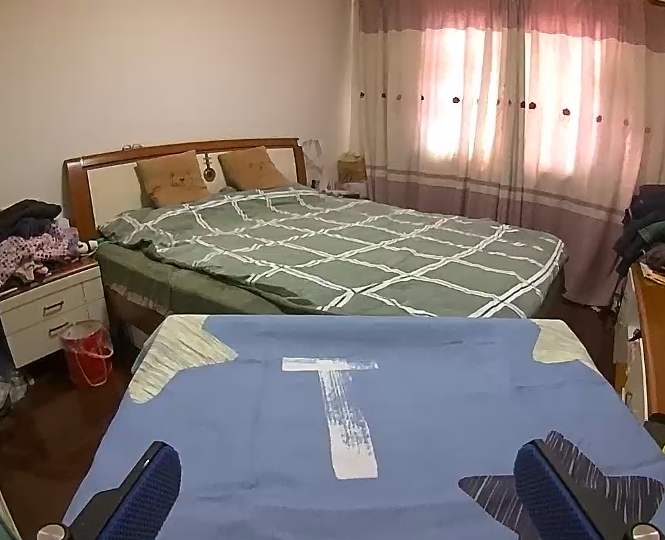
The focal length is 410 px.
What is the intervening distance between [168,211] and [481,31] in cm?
275.8

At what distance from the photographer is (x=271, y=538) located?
26.1cm

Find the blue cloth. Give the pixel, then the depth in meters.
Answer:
(346,530), 0.271 meters

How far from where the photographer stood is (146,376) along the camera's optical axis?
1.536 feet

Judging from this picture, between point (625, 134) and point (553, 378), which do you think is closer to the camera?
point (553, 378)

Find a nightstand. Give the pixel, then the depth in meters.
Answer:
[44,302], 1.615 meters

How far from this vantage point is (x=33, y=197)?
72.64 inches

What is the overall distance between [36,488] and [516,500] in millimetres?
1561

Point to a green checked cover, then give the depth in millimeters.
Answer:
[346, 248], 1772 millimeters

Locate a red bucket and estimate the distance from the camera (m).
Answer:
(88, 352), 1.644 m

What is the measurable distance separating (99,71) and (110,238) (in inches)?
41.52

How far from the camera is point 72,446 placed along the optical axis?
128.5 centimetres

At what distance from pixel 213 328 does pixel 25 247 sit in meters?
1.624

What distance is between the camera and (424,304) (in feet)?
3.809

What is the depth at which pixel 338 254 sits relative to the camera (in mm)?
1663

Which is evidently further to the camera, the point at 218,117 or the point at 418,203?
the point at 418,203

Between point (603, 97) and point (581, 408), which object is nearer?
point (581, 408)

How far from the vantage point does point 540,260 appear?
1710 mm

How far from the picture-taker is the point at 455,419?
405mm

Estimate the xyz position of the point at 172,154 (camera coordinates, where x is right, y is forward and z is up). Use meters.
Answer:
(-1.019, 2.465, 0.775)

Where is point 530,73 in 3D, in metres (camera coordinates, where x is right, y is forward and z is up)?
(1.505, 2.700, 1.594)
